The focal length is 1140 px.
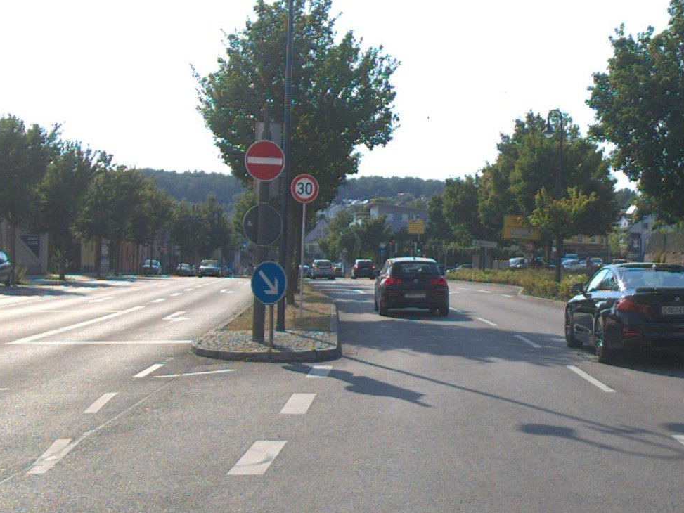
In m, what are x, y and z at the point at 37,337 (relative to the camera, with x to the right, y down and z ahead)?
(-5.33, 1.37, 20.83)

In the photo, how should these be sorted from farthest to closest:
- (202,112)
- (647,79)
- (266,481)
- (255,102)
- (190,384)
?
(202,112), (255,102), (647,79), (190,384), (266,481)

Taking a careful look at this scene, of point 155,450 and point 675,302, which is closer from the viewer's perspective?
point 155,450

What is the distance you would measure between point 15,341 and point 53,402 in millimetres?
8334

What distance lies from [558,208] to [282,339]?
26.4m

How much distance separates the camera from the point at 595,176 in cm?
5237

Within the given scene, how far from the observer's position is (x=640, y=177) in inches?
1066

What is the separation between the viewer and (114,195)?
79.2 meters

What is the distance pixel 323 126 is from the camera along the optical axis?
28397 millimetres

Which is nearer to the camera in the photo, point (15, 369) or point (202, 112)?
point (15, 369)

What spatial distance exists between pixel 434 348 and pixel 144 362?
16.1 feet

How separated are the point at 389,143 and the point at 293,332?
11097 mm

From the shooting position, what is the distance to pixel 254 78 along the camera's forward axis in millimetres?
29041

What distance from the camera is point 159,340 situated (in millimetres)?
19675

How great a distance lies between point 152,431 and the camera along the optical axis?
32.4 feet

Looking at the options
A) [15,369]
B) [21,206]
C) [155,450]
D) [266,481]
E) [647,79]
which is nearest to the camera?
[266,481]

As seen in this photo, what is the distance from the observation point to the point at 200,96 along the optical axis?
3020 centimetres

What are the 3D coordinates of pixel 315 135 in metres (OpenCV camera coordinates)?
(-0.64, -2.89, 28.64)

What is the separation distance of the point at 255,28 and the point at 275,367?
15786 mm

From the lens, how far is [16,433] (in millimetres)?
9802

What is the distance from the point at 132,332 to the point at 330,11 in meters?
11.4

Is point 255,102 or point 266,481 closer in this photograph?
point 266,481

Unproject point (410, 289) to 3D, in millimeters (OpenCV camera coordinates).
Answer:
(1691, 789, 28101)
